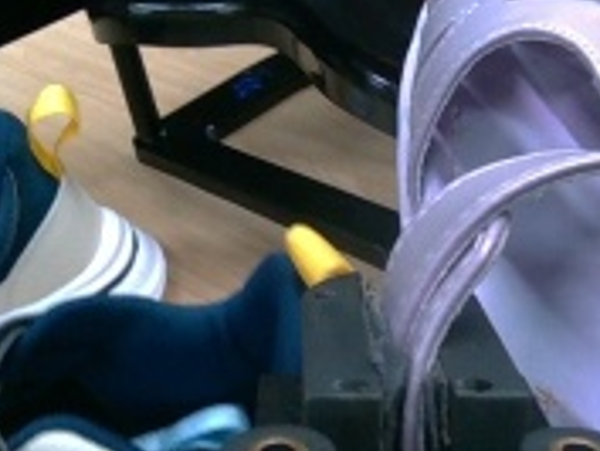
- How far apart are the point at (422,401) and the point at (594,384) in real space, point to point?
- 3.5 cm.
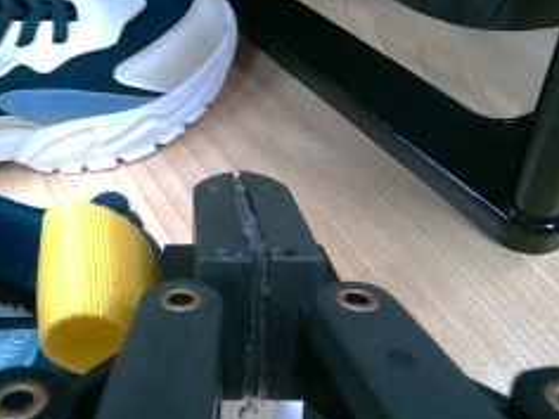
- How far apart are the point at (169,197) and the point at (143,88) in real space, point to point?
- 4.8 cm.
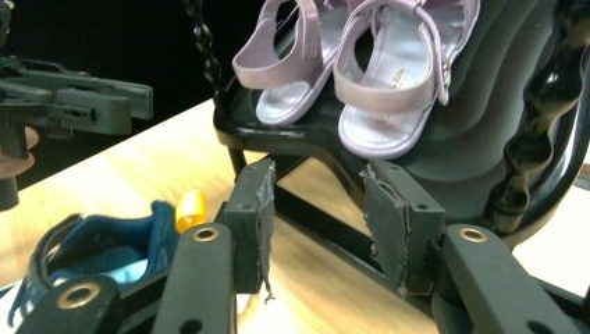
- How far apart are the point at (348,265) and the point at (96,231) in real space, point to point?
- 20.0 cm.
